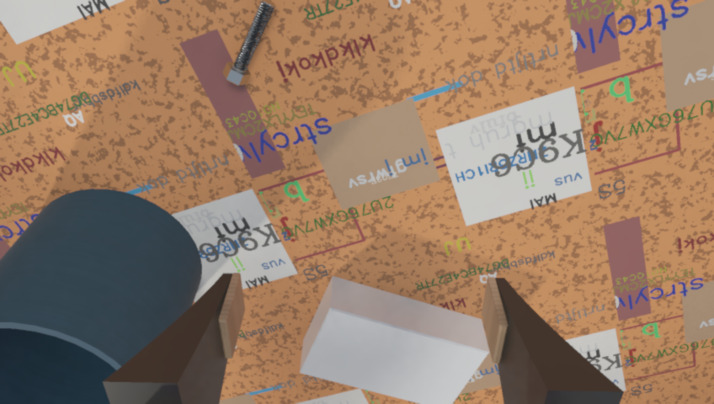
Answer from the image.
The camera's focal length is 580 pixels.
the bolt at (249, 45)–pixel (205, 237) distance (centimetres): 10.7
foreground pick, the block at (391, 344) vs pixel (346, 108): pixel (346, 108)
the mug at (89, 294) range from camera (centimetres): 22.4
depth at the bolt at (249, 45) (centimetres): 23.2
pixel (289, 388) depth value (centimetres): 35.5
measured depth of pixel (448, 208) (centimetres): 28.2
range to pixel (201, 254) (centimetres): 29.9
